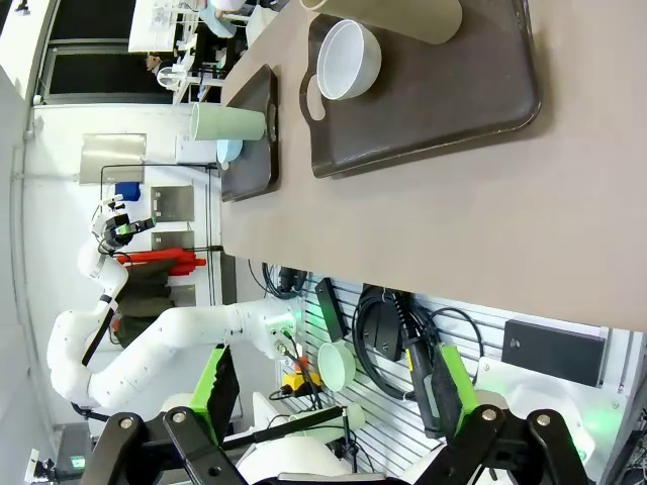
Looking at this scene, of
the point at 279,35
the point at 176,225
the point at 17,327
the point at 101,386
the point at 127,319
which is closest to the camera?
the point at 279,35

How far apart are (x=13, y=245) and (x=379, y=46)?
3.90m

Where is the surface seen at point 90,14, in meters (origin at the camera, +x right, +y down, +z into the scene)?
(-2.706, -2.690, 2.899)

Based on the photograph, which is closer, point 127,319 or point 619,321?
point 619,321

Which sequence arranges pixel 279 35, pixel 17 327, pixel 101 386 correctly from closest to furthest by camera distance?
pixel 279 35, pixel 101 386, pixel 17 327

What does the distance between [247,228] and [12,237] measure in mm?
3364

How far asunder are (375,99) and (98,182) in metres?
3.87

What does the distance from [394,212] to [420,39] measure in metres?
0.21

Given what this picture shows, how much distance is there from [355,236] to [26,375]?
158.12 inches

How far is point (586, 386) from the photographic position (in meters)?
0.35

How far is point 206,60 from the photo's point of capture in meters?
2.78

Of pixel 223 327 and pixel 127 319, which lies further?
pixel 127 319

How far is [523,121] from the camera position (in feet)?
0.93

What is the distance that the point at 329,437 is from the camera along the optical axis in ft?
2.36

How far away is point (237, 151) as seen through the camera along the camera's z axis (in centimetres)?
90.8

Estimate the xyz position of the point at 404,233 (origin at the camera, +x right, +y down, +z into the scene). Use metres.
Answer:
(0.094, -0.021, 0.445)

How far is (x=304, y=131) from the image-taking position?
642mm

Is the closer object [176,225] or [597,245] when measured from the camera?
[597,245]

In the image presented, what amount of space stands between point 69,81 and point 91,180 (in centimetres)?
117.2

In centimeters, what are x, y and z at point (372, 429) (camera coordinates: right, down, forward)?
(10.0, 40.5, 76.2)

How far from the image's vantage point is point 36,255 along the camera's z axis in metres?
3.02

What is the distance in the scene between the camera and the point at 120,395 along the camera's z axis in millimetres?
802

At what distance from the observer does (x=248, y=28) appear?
2.60 meters
